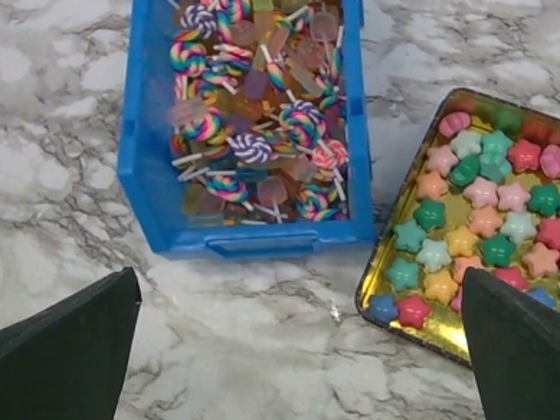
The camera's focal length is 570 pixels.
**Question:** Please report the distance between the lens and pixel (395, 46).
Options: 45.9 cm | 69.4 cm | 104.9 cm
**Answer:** 45.9 cm

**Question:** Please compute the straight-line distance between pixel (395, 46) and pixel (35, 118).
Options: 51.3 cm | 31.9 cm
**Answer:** 31.9 cm

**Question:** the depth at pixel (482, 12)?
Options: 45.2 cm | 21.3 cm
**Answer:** 45.2 cm

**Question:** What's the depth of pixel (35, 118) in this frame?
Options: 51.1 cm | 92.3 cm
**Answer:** 51.1 cm

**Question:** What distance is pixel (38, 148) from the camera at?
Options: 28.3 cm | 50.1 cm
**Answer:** 50.1 cm

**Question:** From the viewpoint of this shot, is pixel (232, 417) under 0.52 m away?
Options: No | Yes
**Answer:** Yes

